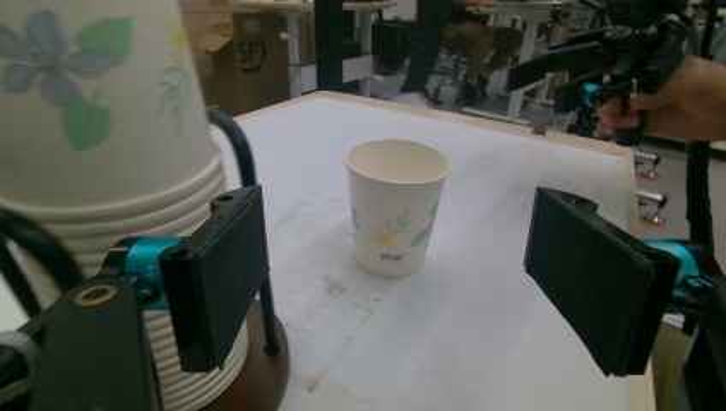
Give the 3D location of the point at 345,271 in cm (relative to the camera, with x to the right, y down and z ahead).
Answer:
(-1.3, 4.8, 27.2)

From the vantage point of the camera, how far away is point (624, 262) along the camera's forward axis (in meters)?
0.07

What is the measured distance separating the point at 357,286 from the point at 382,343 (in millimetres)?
50

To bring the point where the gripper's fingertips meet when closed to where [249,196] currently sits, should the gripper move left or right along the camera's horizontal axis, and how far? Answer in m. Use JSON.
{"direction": "left", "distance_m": 0.039}

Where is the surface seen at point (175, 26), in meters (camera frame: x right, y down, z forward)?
(-0.058, -0.055, 0.114)

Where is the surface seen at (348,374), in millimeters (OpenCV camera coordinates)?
(-8, 91, 200)

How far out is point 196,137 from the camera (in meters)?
0.13

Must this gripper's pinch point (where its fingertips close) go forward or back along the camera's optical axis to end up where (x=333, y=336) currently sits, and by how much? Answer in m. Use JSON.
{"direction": "forward", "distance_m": 0.108}

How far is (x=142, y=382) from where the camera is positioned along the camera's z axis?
0.154ft

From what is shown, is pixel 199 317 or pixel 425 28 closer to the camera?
pixel 199 317

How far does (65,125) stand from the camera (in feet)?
0.32

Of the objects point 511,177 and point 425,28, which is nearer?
point 511,177

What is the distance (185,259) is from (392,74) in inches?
155.45

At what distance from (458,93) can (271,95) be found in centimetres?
156.8

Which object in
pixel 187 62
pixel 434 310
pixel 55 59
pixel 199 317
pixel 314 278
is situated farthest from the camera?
pixel 314 278

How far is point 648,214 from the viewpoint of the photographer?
1.63 metres

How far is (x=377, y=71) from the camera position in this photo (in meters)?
3.76

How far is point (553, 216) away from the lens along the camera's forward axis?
3.66 inches

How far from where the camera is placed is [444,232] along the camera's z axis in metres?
0.32

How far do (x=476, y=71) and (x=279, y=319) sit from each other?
10.082 feet

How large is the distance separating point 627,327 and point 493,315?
179 mm

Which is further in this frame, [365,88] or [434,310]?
[365,88]

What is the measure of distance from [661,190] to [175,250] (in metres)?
2.37

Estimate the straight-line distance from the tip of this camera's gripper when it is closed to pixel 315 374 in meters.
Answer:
0.12

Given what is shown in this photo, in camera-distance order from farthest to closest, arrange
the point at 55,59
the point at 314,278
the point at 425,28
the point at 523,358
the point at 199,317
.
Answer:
the point at 425,28 → the point at 314,278 → the point at 523,358 → the point at 55,59 → the point at 199,317

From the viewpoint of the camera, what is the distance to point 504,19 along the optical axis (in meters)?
2.90

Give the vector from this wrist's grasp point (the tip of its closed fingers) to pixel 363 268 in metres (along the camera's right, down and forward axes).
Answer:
(-0.009, 0.038, 0.160)
